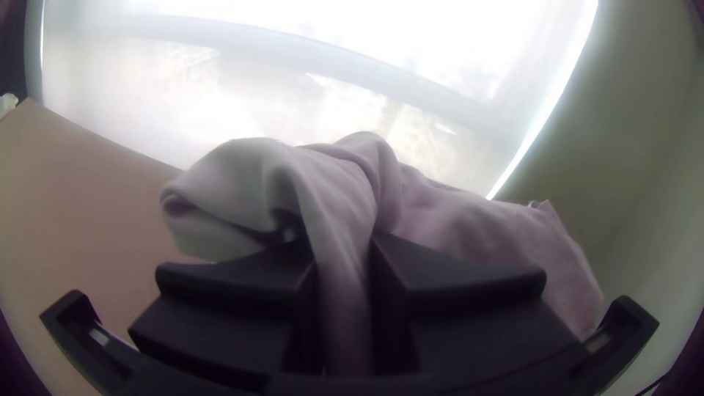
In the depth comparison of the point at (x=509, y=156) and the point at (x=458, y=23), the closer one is the point at (x=458, y=23).
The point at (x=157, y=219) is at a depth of 10.1 in.
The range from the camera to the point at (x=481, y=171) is 21.4 in.
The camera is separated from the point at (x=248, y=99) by 20.0 in.
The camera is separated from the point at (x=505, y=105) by 17.6 in.
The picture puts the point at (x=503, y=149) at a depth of 19.8 in.
